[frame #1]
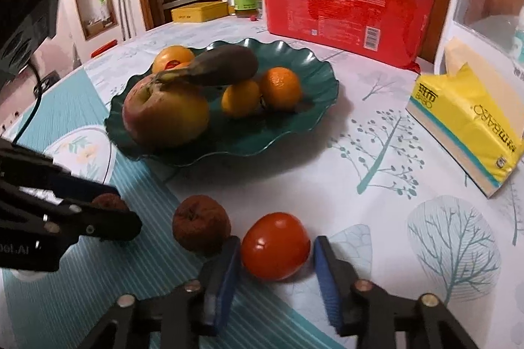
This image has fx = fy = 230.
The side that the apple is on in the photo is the left.
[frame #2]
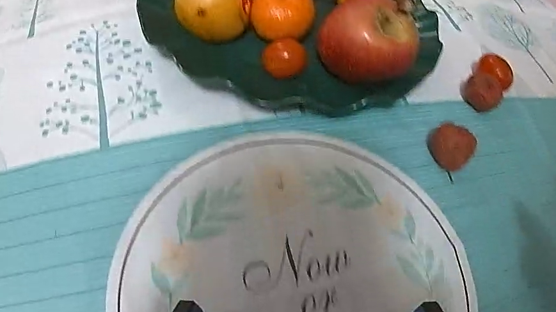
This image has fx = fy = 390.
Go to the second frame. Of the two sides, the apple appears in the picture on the right.
